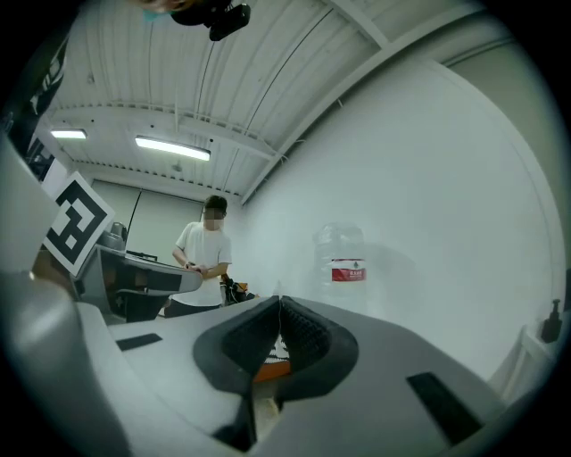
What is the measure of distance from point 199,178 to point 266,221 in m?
2.09

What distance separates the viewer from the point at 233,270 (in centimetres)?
299.0

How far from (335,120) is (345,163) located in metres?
0.64

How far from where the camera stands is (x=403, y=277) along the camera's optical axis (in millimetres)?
511

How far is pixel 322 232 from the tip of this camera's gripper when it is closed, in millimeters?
610

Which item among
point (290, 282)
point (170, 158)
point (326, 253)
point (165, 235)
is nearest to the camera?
point (326, 253)

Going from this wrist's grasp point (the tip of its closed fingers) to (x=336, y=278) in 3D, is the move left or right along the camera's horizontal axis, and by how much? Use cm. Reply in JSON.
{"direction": "right", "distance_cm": 23.6}

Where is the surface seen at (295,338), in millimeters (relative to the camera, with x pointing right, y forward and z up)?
(9, 87, -85)

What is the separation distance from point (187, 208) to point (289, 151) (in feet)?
9.37

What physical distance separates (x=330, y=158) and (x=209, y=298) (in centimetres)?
152.9

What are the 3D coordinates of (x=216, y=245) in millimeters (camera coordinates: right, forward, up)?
(-498, 915, -112)

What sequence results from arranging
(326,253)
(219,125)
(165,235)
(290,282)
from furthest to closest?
(165,235), (219,125), (290,282), (326,253)

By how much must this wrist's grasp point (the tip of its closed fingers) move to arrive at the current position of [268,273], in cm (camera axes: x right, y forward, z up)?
(-21.9, 167.1, -54.8)

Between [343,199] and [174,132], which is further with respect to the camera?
[174,132]

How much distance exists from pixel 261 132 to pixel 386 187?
1.77 meters

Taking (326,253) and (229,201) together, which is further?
(229,201)

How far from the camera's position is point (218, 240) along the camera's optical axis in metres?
0.93

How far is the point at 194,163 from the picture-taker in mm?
2254

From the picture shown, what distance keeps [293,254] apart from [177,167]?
2.32m

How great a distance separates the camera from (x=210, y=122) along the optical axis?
1.43m

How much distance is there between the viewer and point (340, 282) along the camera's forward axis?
53.8cm

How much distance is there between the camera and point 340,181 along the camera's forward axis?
99.5 centimetres

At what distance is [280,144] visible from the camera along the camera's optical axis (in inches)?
69.17

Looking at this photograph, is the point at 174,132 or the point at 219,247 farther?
the point at 174,132

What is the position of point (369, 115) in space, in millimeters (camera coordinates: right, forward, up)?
(684, 776, 918)

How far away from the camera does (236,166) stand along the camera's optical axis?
2.40m

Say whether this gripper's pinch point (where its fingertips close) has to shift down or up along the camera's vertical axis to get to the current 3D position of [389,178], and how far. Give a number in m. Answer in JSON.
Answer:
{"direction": "up", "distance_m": 0.356}
